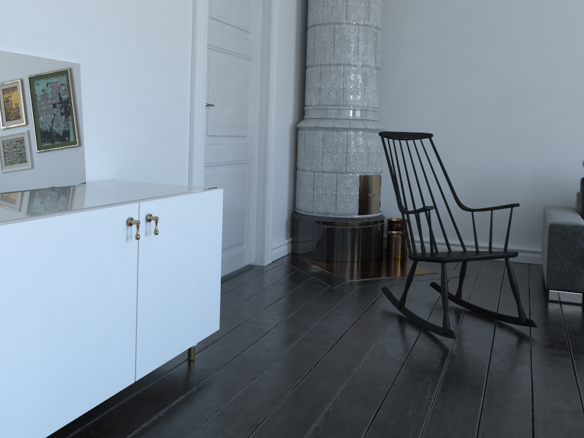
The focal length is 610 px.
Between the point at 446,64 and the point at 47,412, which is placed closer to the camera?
the point at 47,412

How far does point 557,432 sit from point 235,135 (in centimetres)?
263

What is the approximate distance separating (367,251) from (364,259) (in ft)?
0.23

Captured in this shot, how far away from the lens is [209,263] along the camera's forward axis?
8.39ft

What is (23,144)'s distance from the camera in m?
2.24

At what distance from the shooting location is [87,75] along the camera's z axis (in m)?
2.56

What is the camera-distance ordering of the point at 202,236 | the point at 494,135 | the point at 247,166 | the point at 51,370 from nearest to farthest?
the point at 51,370 < the point at 202,236 < the point at 247,166 < the point at 494,135

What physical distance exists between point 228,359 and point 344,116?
2440mm

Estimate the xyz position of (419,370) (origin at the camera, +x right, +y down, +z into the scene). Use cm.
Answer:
(54, 63, 261)

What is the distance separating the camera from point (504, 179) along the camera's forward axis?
4800mm

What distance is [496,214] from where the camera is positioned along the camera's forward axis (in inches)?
191

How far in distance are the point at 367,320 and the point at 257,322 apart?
1.91 feet

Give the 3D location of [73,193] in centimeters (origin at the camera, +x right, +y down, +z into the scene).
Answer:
(-227, -27, 638)

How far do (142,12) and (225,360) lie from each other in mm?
1668

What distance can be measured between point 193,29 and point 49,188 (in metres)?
3.73

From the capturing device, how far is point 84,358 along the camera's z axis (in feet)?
6.17

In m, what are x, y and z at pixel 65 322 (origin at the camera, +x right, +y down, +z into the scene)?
(-0.64, 0.29, 1.79)

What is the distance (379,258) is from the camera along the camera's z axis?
191 inches

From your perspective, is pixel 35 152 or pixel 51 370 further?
pixel 35 152

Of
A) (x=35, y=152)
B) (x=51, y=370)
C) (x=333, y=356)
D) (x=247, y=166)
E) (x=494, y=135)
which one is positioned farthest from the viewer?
(x=494, y=135)

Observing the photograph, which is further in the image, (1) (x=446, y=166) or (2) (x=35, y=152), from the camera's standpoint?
(1) (x=446, y=166)

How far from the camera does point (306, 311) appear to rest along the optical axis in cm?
341

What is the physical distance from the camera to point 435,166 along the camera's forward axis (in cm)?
499
